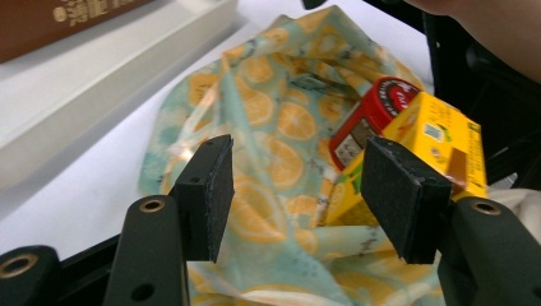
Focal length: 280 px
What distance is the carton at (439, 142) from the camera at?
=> 5.5 inches.
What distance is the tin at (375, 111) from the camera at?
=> 8.2 inches.
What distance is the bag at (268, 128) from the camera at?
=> 7.8 inches.
